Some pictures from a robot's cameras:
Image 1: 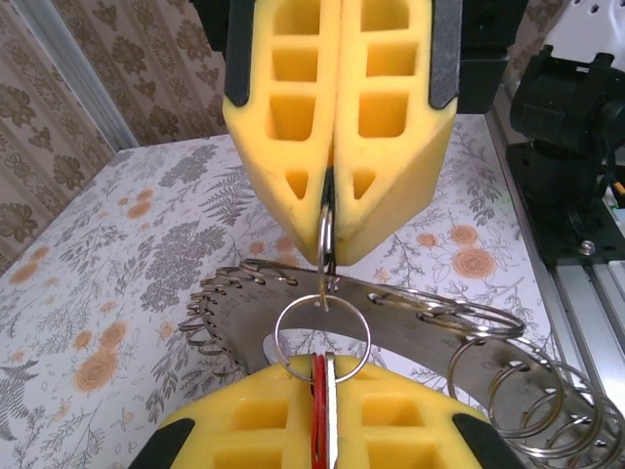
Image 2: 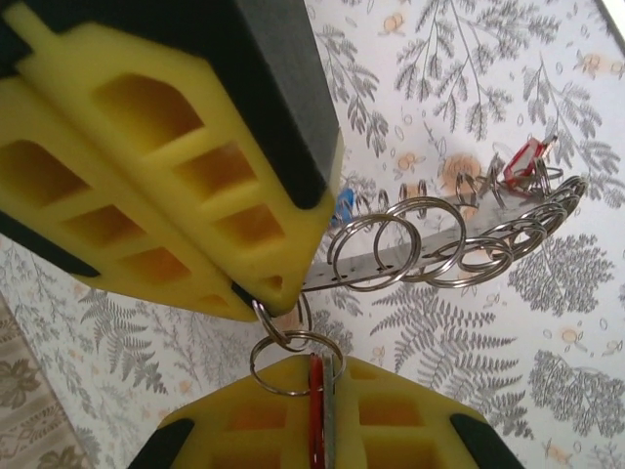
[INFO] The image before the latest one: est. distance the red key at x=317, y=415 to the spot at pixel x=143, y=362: 37.9 centimetres.
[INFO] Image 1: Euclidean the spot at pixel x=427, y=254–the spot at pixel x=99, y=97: 73.2 centimetres.
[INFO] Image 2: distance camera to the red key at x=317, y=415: 6.7 centimetres.
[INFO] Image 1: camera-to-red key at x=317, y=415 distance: 6.3 centimetres.
